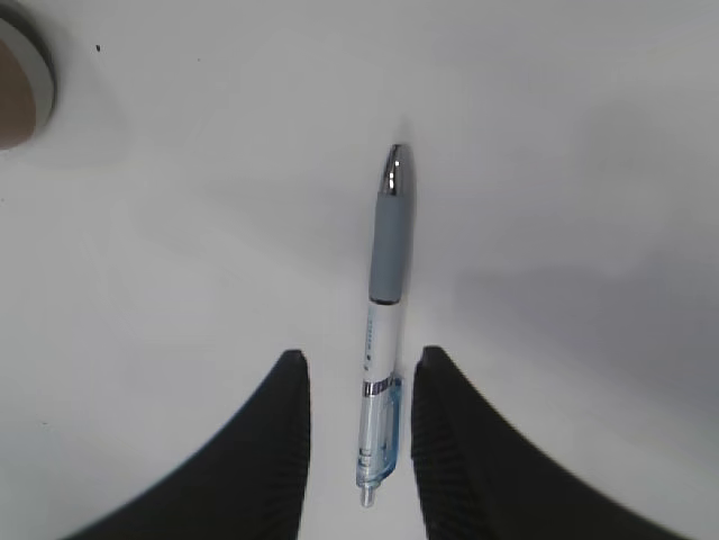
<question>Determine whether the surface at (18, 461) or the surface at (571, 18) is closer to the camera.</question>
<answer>surface at (571, 18)</answer>
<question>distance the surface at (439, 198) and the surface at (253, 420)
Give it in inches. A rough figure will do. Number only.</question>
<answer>5</answer>
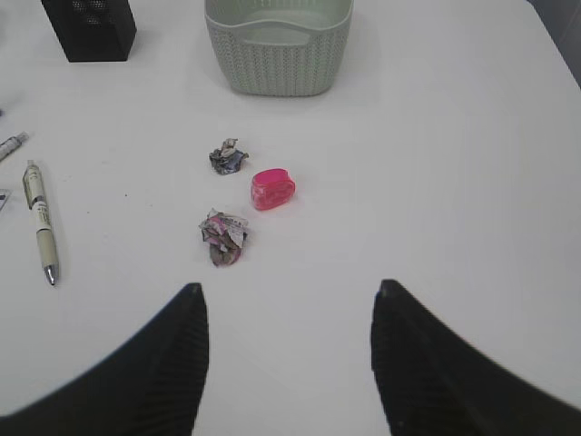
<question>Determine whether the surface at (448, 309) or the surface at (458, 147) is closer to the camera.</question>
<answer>surface at (448, 309)</answer>
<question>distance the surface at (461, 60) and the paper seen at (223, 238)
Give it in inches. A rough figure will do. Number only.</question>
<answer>15</answer>
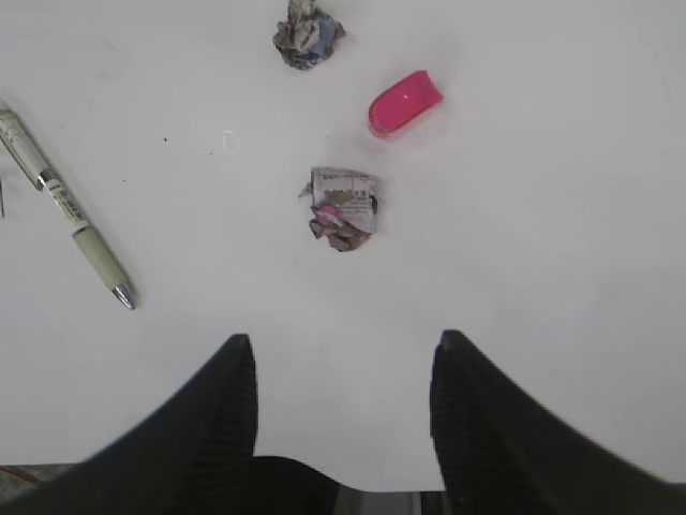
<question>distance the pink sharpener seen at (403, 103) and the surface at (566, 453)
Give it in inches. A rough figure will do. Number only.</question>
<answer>8</answer>
